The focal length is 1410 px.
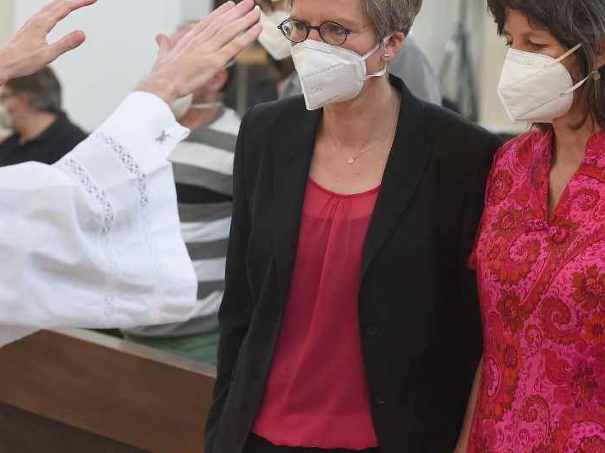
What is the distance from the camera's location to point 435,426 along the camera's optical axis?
80.2 inches

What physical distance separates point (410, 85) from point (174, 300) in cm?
145

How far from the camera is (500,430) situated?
190cm

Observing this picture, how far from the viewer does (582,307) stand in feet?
5.94

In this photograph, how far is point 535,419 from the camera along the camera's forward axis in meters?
1.86

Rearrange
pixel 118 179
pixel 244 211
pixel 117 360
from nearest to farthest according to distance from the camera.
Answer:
pixel 118 179 → pixel 244 211 → pixel 117 360

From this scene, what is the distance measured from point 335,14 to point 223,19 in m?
0.26

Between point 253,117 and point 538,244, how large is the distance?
0.57m

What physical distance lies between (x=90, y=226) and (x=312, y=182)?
1.55ft

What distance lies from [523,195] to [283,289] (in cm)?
38

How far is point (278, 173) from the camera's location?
2.15 metres

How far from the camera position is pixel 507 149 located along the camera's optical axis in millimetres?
2025

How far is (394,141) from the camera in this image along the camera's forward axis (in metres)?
2.10

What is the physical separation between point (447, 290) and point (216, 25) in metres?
0.53

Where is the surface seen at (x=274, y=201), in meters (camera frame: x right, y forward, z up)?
(-0.04, 2.13, 0.04)

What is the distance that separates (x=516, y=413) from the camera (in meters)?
1.88

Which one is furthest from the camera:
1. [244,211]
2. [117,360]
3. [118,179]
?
[117,360]

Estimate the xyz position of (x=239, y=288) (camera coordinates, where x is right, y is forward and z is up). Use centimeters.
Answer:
(-10, 221, -10)

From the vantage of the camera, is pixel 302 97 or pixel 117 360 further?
pixel 117 360

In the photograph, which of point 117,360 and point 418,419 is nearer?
point 418,419

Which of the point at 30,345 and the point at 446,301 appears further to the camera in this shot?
the point at 30,345

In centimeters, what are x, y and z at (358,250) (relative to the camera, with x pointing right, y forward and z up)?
(8, 206, -3)

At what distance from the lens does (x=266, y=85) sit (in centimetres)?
423
